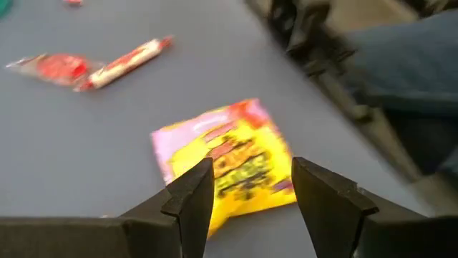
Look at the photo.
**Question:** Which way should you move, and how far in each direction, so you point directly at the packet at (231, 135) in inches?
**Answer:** 0.4 inches to the left, 0.2 inches up

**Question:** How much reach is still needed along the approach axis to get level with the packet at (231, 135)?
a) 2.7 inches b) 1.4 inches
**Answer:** b

